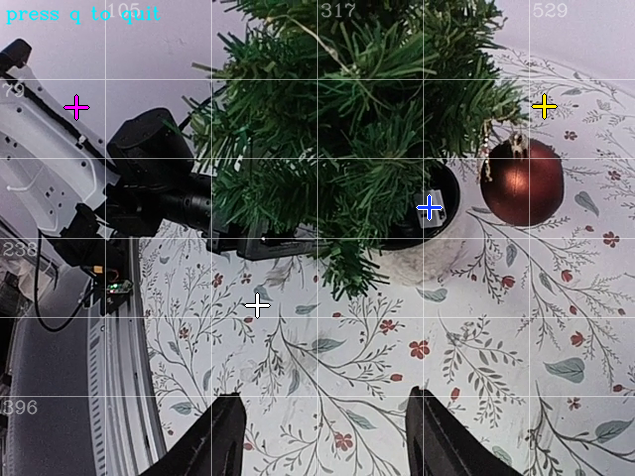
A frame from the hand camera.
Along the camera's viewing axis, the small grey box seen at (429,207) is 229 millimeters out.
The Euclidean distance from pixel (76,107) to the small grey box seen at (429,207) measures 673 millimeters.
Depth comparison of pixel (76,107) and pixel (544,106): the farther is pixel (76,107).
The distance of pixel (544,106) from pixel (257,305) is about 421 millimeters.
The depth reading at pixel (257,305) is 352 millimeters.
